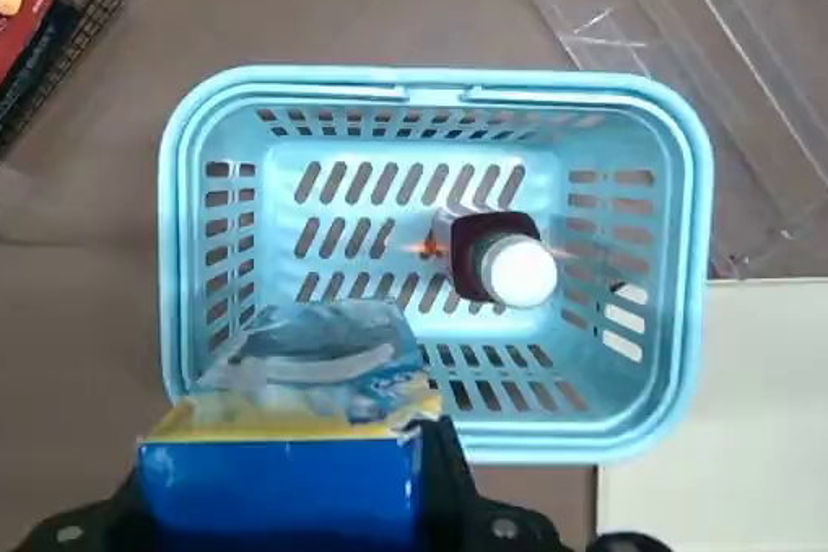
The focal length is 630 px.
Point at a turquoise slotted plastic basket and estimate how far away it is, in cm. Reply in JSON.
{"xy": [306, 175], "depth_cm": 53.7}
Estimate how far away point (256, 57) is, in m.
0.530
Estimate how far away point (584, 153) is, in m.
0.483
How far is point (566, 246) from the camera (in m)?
0.525
